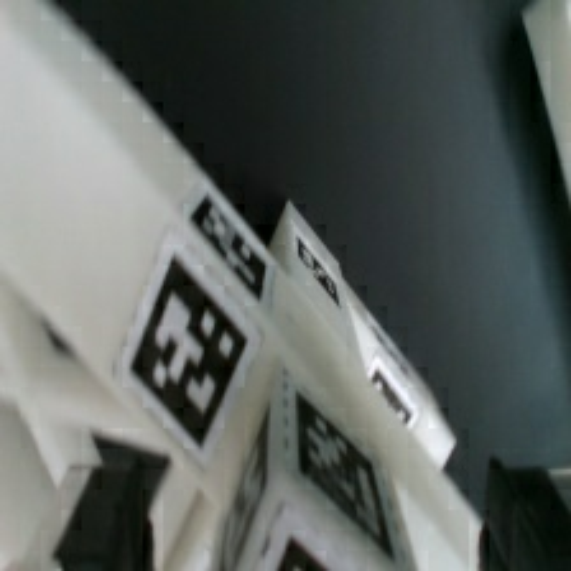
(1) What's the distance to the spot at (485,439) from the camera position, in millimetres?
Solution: 208mm
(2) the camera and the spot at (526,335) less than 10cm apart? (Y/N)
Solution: N
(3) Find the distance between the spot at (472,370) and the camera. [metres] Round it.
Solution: 0.20m
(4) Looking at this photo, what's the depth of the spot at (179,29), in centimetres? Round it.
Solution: 18cm
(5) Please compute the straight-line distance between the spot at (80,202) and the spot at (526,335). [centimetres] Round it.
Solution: 20cm
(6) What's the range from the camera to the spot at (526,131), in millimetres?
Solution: 184mm
